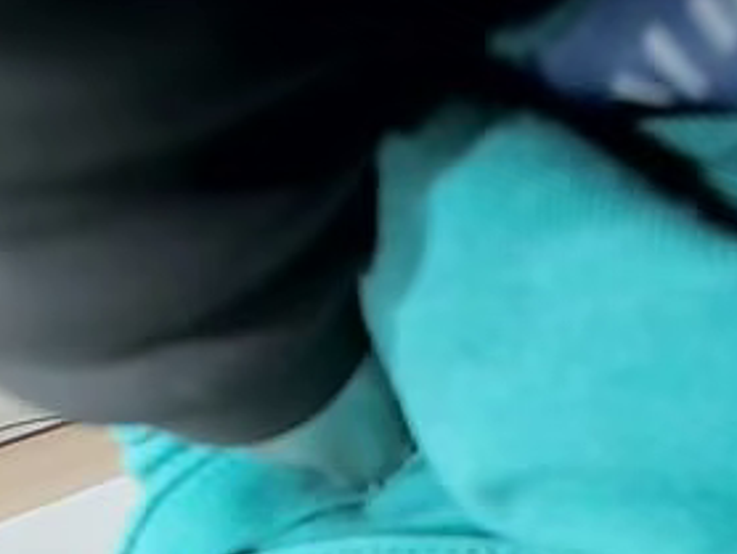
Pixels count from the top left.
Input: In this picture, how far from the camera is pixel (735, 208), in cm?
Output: about 7.4 cm
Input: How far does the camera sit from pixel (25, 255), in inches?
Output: about 3.1 in
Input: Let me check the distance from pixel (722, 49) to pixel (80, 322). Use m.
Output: about 0.067 m
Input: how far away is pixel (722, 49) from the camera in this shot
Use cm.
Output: about 7.4 cm
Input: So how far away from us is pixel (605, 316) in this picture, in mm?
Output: about 79 mm
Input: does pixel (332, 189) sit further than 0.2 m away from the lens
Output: nope
